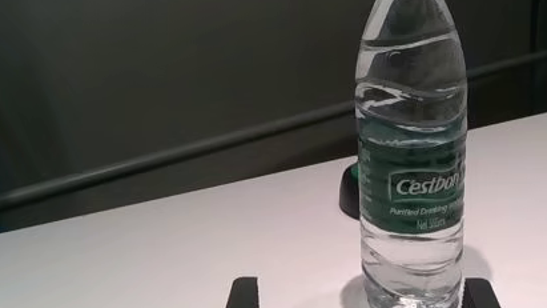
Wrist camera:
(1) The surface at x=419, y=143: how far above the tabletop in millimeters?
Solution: 123 millimeters.
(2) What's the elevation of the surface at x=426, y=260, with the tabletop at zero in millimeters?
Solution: 49 millimeters.
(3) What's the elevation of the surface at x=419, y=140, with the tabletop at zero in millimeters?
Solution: 124 millimeters.
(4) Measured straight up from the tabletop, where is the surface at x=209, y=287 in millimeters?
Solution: 0 millimeters.
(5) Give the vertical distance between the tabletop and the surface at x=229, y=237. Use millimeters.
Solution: 0 millimeters.
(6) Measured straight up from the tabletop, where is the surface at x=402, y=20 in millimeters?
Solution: 186 millimeters.
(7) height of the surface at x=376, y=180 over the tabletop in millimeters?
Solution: 99 millimeters.
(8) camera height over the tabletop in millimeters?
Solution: 221 millimeters.
